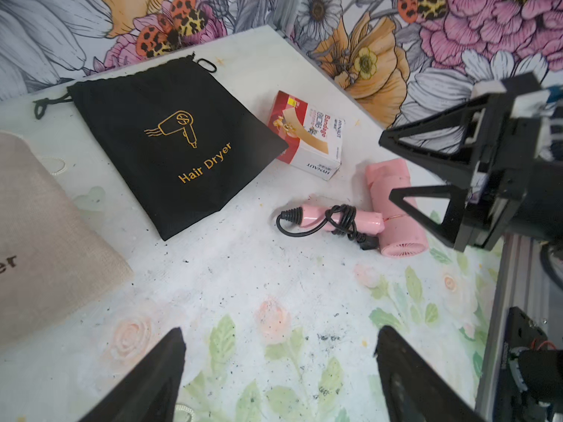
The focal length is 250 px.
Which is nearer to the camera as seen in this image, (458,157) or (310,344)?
(458,157)

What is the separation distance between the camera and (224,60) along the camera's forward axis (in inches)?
19.41

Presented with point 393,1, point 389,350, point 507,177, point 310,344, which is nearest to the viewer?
point 389,350

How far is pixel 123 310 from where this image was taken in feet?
0.882

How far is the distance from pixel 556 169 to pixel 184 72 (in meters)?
0.470

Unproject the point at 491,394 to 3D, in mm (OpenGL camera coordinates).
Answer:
(300, -246, -365)

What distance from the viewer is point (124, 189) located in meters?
0.323

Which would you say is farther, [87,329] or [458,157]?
[87,329]

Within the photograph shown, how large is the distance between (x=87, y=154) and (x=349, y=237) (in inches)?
14.80

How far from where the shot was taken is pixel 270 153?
36.6cm

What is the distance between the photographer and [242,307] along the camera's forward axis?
308 millimetres

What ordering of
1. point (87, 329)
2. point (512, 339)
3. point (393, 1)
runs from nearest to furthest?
point (87, 329)
point (512, 339)
point (393, 1)

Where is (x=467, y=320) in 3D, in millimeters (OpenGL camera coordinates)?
(303, -166, -411)

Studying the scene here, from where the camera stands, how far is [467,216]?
0.214 m

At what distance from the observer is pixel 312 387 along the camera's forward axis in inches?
11.61

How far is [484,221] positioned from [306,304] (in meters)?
0.215

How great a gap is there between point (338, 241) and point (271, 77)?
0.350m

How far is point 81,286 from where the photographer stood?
22.9 centimetres

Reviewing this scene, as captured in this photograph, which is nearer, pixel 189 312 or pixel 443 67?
pixel 189 312

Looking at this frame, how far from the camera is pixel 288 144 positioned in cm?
39.5

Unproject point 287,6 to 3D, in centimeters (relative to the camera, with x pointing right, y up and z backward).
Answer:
(1.4, 48.5, -61.6)

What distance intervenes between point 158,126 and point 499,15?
596 millimetres
